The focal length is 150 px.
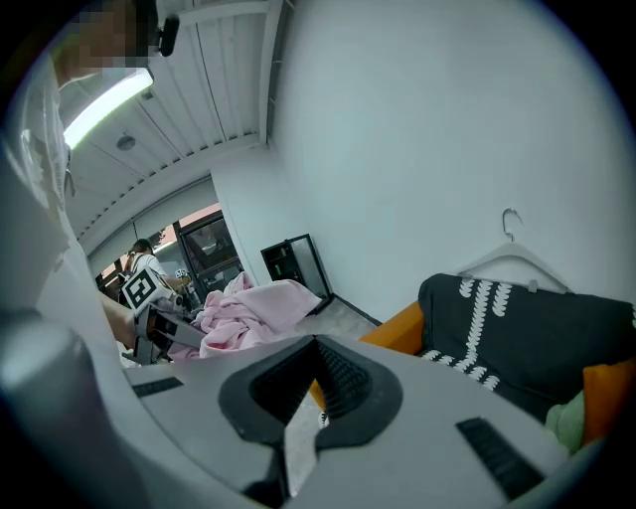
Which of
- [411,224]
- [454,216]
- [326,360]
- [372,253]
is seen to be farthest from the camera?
[372,253]

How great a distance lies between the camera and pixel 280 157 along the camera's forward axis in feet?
6.341

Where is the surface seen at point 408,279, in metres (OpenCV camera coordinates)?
(0.491, 0.137, 0.741)

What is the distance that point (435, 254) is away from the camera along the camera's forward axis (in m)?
0.550

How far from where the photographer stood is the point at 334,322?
1.579 metres

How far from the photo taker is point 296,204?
2.062 meters

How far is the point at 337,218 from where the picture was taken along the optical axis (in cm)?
122.2

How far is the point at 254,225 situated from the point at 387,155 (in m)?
1.857

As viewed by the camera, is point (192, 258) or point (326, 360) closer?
point (326, 360)

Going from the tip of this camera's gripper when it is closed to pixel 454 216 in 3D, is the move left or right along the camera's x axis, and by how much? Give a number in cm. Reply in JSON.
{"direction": "right", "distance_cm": 49.8}

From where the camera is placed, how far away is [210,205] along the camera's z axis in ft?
6.526

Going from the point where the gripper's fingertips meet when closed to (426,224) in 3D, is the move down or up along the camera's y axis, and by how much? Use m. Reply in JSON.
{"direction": "up", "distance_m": 0.182}

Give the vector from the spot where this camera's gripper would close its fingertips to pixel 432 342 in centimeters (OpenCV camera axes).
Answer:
(49.7, 32.6, 39.3)

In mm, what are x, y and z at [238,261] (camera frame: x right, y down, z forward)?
(-1236, 112, 2153)

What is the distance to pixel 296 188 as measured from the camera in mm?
1830

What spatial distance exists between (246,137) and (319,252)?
2.157 metres

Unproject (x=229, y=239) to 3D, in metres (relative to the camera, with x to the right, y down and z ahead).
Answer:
(-1.395, -0.243, 2.116)

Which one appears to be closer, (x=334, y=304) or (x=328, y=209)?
(x=328, y=209)

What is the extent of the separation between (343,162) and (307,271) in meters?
1.443

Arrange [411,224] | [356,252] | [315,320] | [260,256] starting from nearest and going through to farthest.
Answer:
1. [411,224]
2. [356,252]
3. [315,320]
4. [260,256]

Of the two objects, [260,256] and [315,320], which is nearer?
[315,320]

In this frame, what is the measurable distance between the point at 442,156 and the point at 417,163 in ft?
0.359

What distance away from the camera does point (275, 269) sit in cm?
187.3

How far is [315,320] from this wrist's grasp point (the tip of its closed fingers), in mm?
1820

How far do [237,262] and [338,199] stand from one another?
184.8cm

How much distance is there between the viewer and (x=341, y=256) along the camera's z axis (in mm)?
1409

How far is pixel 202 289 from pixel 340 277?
2.156 m
